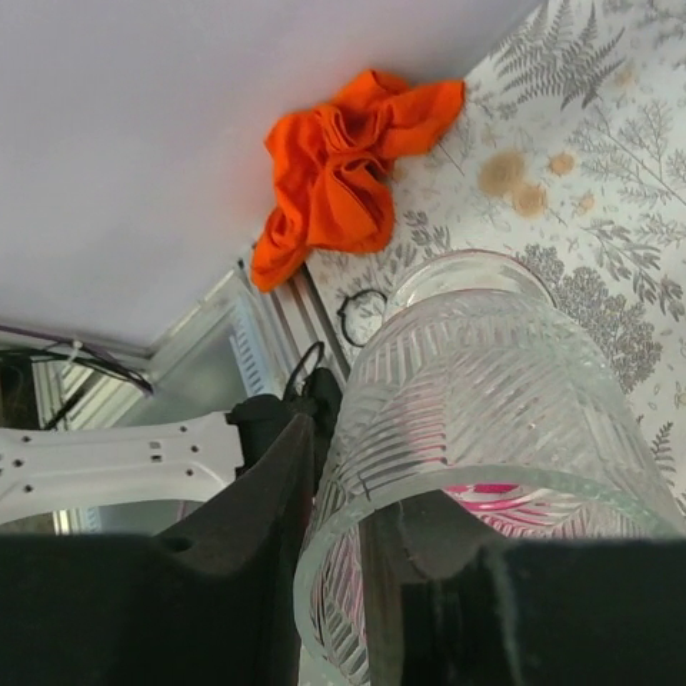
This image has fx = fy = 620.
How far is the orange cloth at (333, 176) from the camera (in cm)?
63.8
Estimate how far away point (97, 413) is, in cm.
93.7
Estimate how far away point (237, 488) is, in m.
0.096
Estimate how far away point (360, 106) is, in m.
0.608
